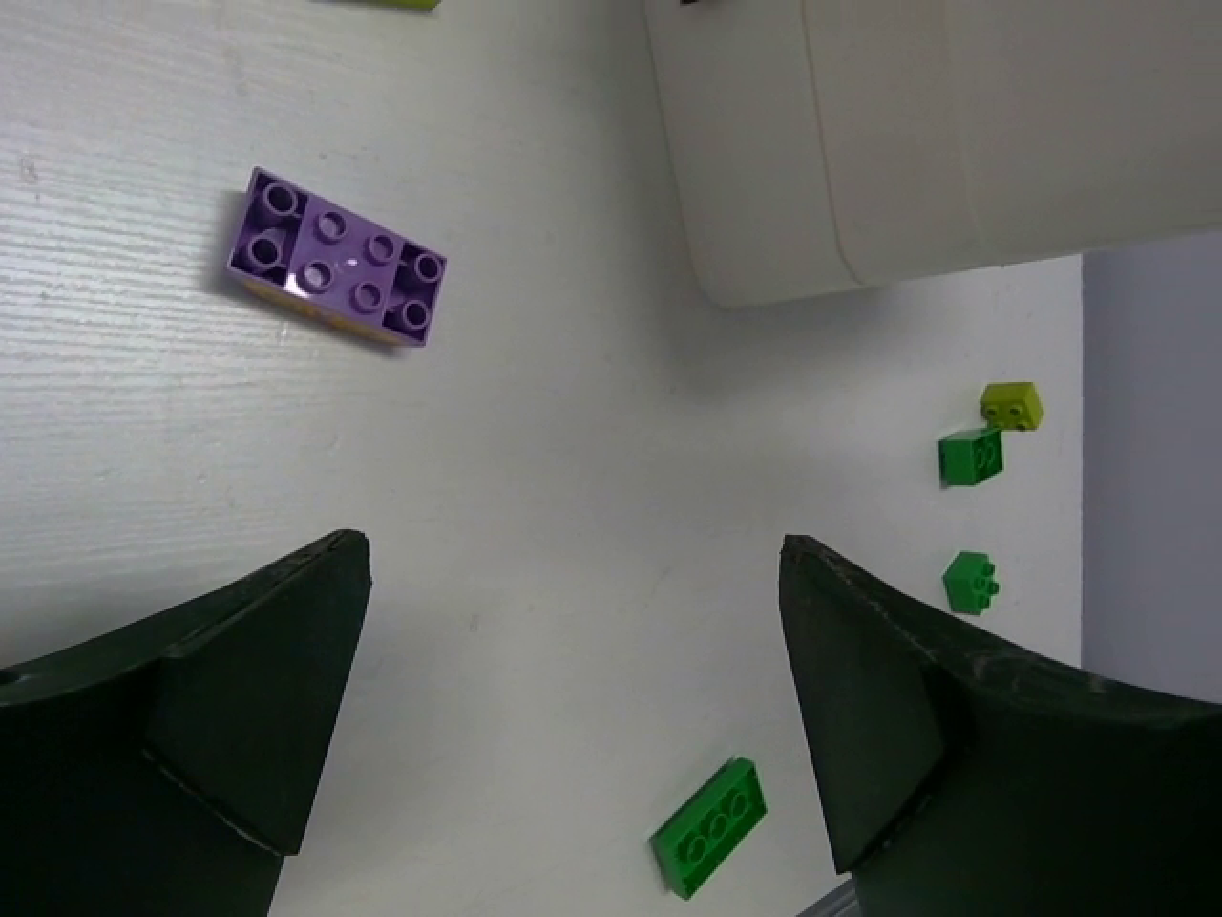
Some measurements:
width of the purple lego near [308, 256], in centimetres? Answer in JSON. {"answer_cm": 3.3}
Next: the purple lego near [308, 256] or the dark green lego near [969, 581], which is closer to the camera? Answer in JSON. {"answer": "purple lego"}
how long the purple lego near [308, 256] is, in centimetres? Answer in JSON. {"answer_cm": 6.0}
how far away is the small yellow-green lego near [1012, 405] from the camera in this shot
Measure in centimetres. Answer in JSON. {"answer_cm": 53.3}
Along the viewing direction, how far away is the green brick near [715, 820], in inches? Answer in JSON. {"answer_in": 13.8}
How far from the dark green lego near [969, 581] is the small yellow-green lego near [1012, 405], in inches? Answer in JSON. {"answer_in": 5.2}
